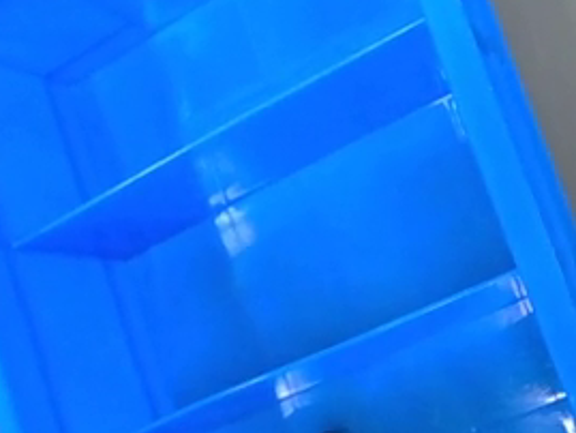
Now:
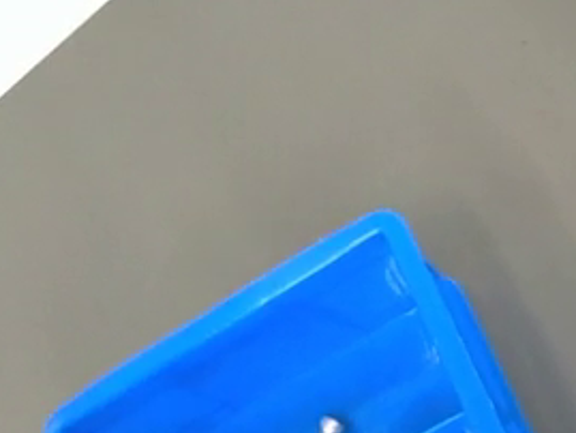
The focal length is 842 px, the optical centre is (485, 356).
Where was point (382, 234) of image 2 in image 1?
out of view
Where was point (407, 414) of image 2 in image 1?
[362, 44]
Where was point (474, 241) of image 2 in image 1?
out of view
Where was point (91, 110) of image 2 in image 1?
out of view
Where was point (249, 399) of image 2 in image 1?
[161, 16]
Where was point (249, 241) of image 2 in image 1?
out of view
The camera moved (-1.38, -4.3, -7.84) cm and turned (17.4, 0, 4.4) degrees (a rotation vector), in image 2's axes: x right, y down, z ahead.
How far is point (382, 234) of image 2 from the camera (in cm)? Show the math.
In image 1: out of view, so can't triangulate
Depth by eye ~ 35.5 cm
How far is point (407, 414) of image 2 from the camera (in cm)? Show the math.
In image 1: (362, 44)
Lens distortion: small
Without the rotation = (362, 44) rotated by (-17.4, 0, -4.4) degrees = (357, 322)
Shift in y = 322 - 414 = -92 px
Pixels from centre = 322 - 356 = -34 px
Depth = (focal length * move down - pixels from centre * move ahead) / shift = (842 * (-4.3) - (-34) * (-7.84)) / (-92) = (-3620.6 - 266.56) / (-92) = -3887.16 / (-92) = 42.3 cm
